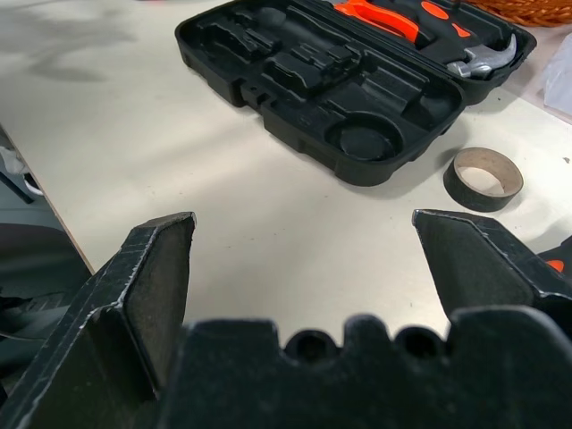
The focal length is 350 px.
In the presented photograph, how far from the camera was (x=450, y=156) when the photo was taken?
285 millimetres

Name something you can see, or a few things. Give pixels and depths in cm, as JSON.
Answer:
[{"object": "hammer", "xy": [483, 58], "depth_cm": 32.3}]

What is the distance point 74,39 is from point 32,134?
14.0cm

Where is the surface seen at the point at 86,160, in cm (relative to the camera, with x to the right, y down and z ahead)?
(-14.3, -3.9, 25.7)

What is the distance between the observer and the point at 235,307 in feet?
0.649

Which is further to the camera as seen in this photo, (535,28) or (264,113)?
(535,28)

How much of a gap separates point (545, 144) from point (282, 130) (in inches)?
9.00

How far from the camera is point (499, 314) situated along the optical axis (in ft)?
0.165

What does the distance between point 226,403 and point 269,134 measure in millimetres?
260

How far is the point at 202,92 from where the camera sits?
313 mm

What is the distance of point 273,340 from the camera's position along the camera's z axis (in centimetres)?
4.8

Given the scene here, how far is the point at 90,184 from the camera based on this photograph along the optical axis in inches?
9.61

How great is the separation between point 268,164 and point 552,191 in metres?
0.219

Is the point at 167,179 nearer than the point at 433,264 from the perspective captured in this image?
No

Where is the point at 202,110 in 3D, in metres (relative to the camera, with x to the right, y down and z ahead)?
(-0.067, -0.087, 0.298)

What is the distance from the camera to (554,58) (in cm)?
38.3

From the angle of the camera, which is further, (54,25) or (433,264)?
(54,25)

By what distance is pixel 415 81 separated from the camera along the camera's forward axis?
303 mm
